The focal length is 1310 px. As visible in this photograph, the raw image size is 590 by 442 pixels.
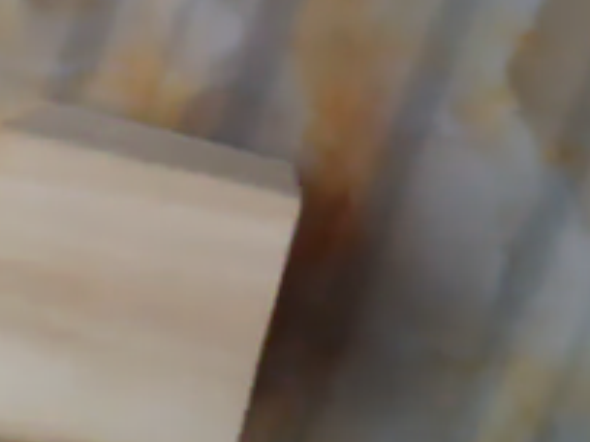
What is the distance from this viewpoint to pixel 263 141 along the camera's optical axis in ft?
1.02

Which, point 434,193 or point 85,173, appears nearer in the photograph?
point 85,173

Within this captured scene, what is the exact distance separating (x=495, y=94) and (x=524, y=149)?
0.050 feet

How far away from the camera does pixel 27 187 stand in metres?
0.25

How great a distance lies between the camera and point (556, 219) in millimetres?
317

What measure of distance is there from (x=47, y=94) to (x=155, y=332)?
0.08 meters

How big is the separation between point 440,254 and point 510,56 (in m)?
0.05

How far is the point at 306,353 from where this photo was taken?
1.049ft

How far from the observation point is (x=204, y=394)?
0.845 ft

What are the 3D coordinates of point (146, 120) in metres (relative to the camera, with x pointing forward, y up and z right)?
(0.307, 0.024, -0.035)

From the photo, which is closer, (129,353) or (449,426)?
(129,353)

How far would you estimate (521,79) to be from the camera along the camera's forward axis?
310 millimetres

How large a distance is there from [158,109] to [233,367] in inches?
3.04

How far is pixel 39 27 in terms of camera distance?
0.30 m

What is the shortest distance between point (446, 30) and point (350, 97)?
1.09 inches

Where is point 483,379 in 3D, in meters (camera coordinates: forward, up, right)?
(0.323, -0.039, 0.046)

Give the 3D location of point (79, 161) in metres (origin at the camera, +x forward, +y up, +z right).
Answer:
(0.250, 0.011, -0.041)

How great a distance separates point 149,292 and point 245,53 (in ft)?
0.25

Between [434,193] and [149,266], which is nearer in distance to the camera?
[149,266]

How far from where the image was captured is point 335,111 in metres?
0.31

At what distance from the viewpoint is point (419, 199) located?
1.030 feet
